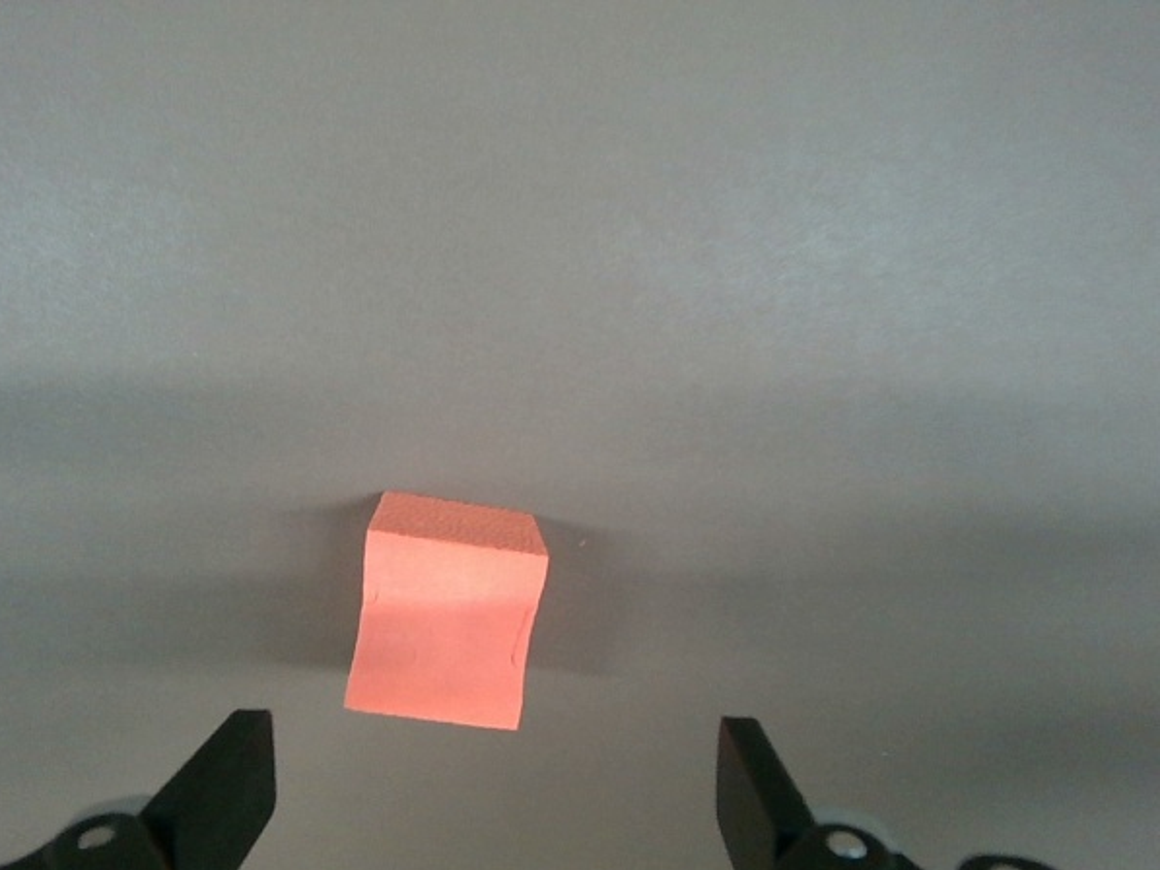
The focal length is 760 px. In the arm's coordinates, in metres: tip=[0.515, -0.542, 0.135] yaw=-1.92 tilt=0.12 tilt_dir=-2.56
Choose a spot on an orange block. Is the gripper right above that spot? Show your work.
Orange block: at (445, 612)
Going straight down, the gripper lands at: (489, 630)
Offset right in the image ≈ -0.014 m
Offset up in the image ≈ 0.007 m
Image right, in the arm's axes = (cos(yaw), sin(yaw)) = (cos(-1.92), sin(-1.92)) = (-0.342, -0.940)
Image up, in the arm's axes = (-sin(yaw), cos(yaw)) = (0.940, -0.342)
Move = offset right × image right + offset up × image up = -0.014 × (-0.342, -0.940) + 0.007 × (0.940, -0.342) = (0.011, 0.011) m
New position = tip + move = (0.515, -0.542) + (0.011, 0.011) = (0.526, -0.531) m
Distance to move = √(0.011² + 0.011²) = 0.016 m
Lined up (within 0.02 m)? 0.016 < 0.02, so yes
